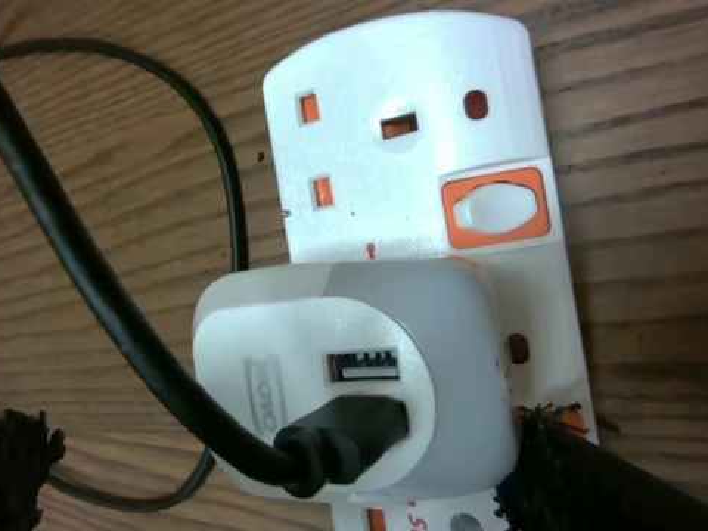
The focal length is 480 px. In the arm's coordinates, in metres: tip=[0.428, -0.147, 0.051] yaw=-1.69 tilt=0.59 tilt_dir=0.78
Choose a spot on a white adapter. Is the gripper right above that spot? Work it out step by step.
White adapter: at (450, 354)
Where the gripper would land: (283, 438)
Gap right in the image ≈ 0.031 m
Gap up in the image ≈ 0.021 m
Image right, in the arm's axes = (cos(yaw), sin(yaw)) = (cos(-1.69), sin(-1.69)) = (-0.119, -0.993)
Image up, in the arm's axes = (-sin(yaw), cos(yaw)) = (0.993, -0.119)
Move = gap right * image right + gap up * image up = 0.031 * (-0.119, -0.993) + 0.021 * (0.993, -0.119) = (0.017, -0.033) m
Target = tip + move = (0.428, -0.147) + (0.017, -0.033) = (0.445, -0.180) m
Length of the move = sqrt(0.017^2 + (-0.033)^2) = 0.037 m
Lined up (within 0.02 m)? 0.037 >= 0.02, so no
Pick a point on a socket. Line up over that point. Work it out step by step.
Socket: at (407, 67)
Where the gripper would land: (283, 438)
Gap right in the image ≈ 0.016 m
Gap up in the image ≈ 0.079 m
Image right, in the arm's axes = (cos(yaw), sin(yaw)) = (cos(-1.69), sin(-1.69)) = (-0.119, -0.993)
Image up, in the arm's axes = (-sin(yaw), cos(yaw)) = (0.993, -0.119)
Move = gap right * image right + gap up * image up = 0.016 * (-0.119, -0.993) + 0.079 * (0.993, -0.119) = (0.077, -0.025) m
Target = tip + move = (0.428, -0.147) + (0.077, -0.025) = (0.505, -0.172) m
Length of the move = sqrt(0.077^2 + (-0.025)^2) = 0.081 m
Lined up to begin with (within 0.02 m)? 0.081 >= 0.02, so no
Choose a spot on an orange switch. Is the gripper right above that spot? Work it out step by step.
Orange switch: at (494, 207)
Where the gripper would land: (283, 438)
Gap right in the image ≈ 0.035 m
Gap up in the image ≈ 0.046 m
Image right, in the arm's axes = (cos(yaw), sin(yaw)) = (cos(-1.69), sin(-1.69)) = (-0.119, -0.993)
Image up, in the arm's axes = (-sin(yaw), cos(yaw)) = (0.993, -0.119)
Move = gap right * image right + gap up * image up = 0.035 * (-0.119, -0.993) + 0.046 * (0.993, -0.119) = (0.042, -0.040) m
Target = tip + move = (0.428, -0.147) + (0.042, -0.040) = (0.470, -0.187) m
Length of the move = sqrt(0.042^2 + (-0.040)^2) = 0.058 m
Lined up (within 0.02 m)? 0.058 >= 0.02, so no
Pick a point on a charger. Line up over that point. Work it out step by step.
Charger: at (64, 221)
Where the gripper would land: (283, 438)
Gap right in the image ≈ -0.007 m
Gap up in the image ≈ 0.042 m
Image right, in the arm's axes = (cos(yaw), sin(yaw)) = (cos(-1.69), sin(-1.69)) = (-0.119, -0.993)
Image up, in the arm's axes = (-sin(yaw), cos(yaw)) = (0.993, -0.119)
Move = gap right * image right + gap up * image up = -0.007 * (-0.119, -0.993) + 0.042 * (0.993, -0.119) = (0.043, 0.002) m
Target = tip + move = (0.428, -0.147) + (0.043, 0.002) = (0.471, -0.145) m
Length of the move = sqrt(0.043^2 + 0.002^2) = 0.043 m
Lined up to begin with (within 0.02 m)? 0.043 >= 0.02, so no
